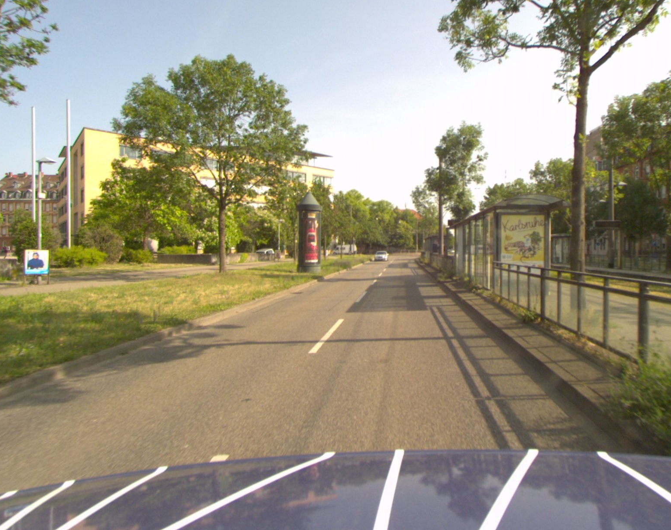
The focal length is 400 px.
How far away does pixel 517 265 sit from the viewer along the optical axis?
385 inches

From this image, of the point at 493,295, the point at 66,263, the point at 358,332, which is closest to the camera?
the point at 358,332

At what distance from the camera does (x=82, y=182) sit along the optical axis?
67096 millimetres

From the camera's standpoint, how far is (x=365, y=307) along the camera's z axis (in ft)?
38.2

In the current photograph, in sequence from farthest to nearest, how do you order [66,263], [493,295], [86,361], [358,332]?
[66,263] → [493,295] → [358,332] → [86,361]

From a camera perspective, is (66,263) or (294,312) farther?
(66,263)

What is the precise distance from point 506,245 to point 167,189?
15635 millimetres

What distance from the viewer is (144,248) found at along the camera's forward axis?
34508 millimetres

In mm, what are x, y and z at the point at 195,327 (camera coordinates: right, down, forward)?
(-2898, 1332, 9237)

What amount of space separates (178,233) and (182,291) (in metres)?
22.9

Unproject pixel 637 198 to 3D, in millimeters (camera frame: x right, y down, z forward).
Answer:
(32108, -6993, 36868)

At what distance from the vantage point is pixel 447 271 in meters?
20.6

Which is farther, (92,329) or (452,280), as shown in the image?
(452,280)

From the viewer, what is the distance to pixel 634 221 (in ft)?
123

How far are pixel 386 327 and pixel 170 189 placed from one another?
1471cm

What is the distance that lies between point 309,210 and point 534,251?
17462 mm

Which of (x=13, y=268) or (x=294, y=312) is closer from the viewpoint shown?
(x=294, y=312)

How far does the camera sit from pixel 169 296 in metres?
13.8

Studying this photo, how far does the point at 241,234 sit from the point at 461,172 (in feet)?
109

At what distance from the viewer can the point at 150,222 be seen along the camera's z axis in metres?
34.5

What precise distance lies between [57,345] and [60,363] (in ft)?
4.10

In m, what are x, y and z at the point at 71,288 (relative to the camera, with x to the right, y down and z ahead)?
(-9.08, 0.82, 15.87)

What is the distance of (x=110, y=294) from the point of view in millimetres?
13895
